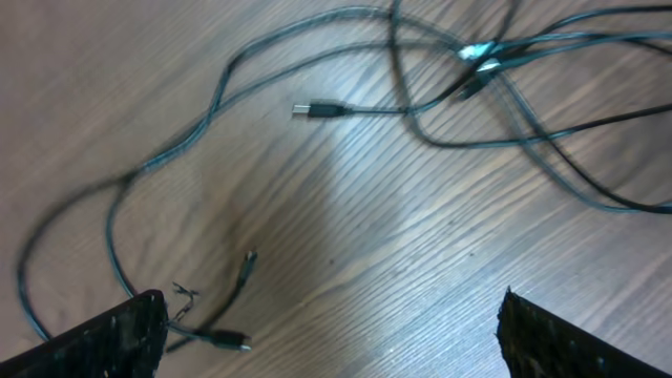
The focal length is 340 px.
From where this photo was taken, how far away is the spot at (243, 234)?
0.280 metres
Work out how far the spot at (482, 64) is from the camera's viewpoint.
0.271 metres
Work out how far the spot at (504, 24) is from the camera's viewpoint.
0.270 metres
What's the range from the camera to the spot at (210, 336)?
0.288 metres
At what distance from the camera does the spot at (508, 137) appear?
0.280 metres
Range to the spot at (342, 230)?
0.283 metres
